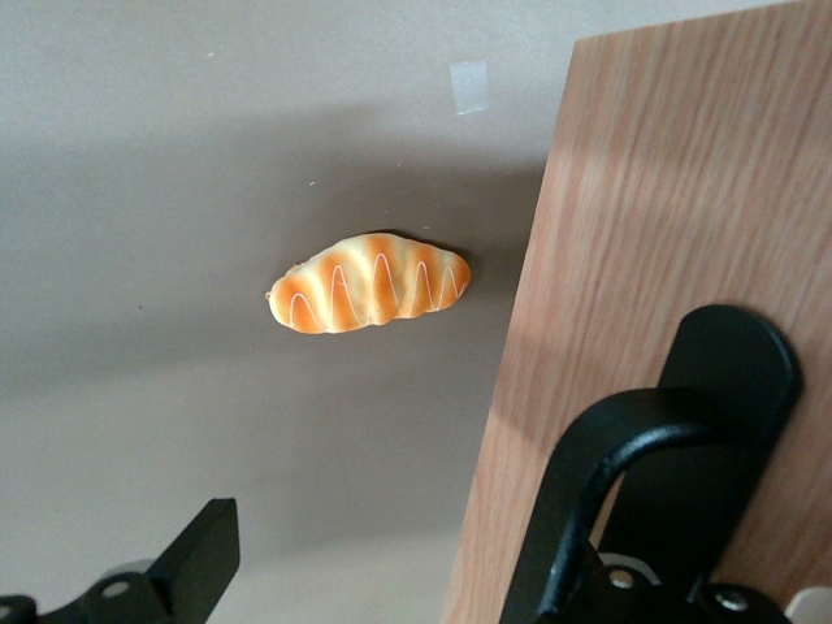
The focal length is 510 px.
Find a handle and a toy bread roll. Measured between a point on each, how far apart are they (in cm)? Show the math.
Handle: pixel (625, 456), depth ≈ 10.7 cm
Toy bread roll: pixel (367, 282), depth ≈ 31.9 cm
Offset across the image ≈ 9.3 cm
Depth offset = 31.9 - 10.7 = 21.2 cm
Total distance = √(offset across the image² + depth offset²) = √(9.3² + 21.2²) = 23.2 cm
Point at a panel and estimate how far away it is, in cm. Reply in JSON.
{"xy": [651, 195], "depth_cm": 13.0}
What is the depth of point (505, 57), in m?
0.322
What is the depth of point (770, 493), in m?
0.104
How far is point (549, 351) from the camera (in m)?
0.168
